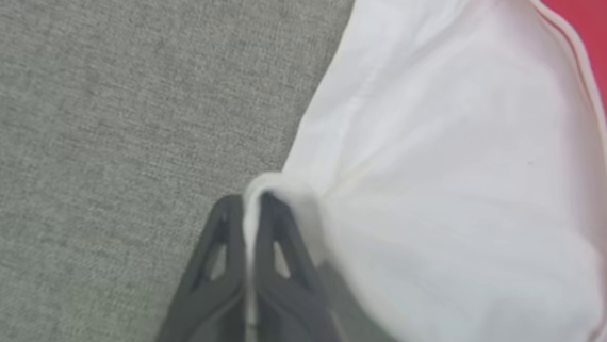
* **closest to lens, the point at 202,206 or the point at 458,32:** the point at 202,206
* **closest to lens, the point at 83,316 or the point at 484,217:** the point at 83,316
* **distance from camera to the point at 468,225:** 14.7 cm
